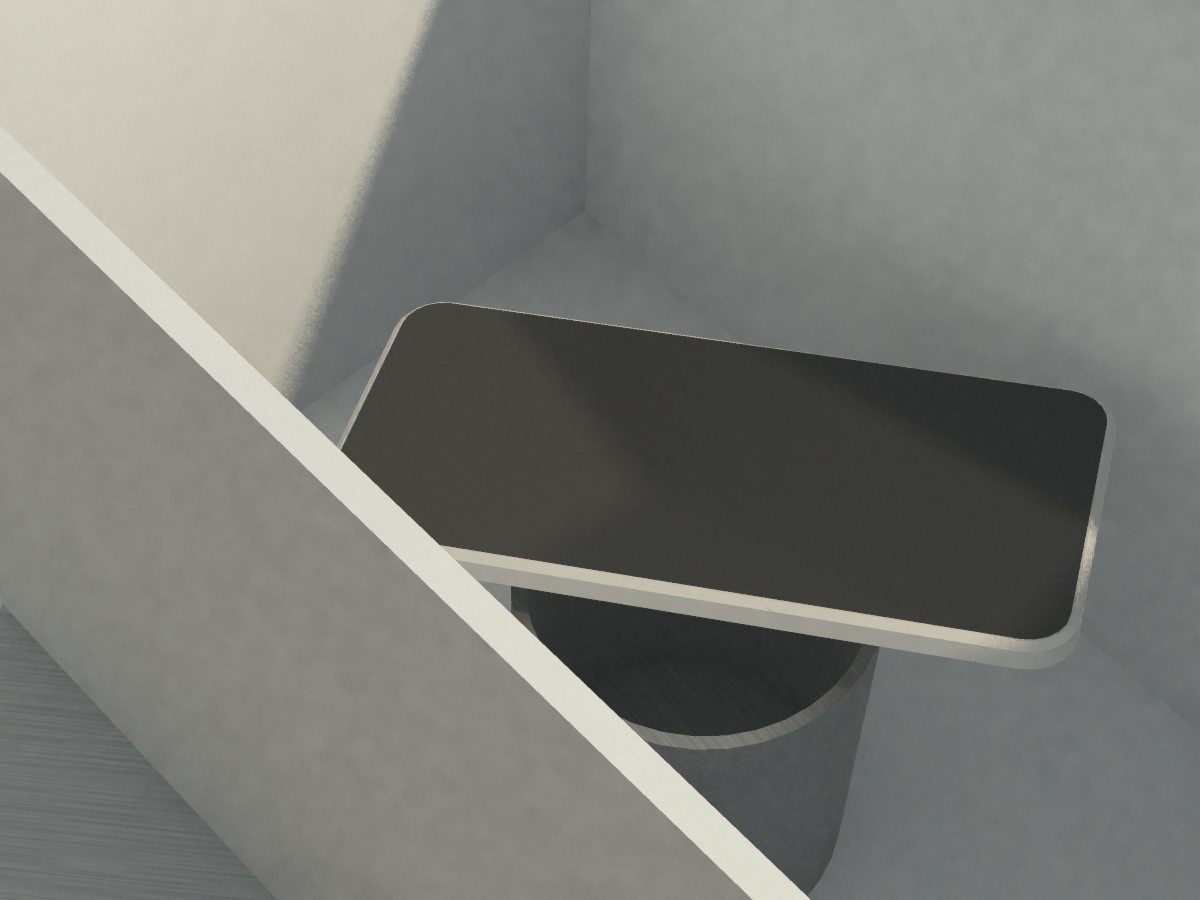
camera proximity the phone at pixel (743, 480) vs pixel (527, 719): Pixel (527, 719).
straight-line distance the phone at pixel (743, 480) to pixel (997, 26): 10.8 centimetres.
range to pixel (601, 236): 73.4 centimetres.
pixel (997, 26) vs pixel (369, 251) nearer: Pixel (997, 26).
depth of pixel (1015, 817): 63.7 centimetres.
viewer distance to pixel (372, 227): 66.5 centimetres.
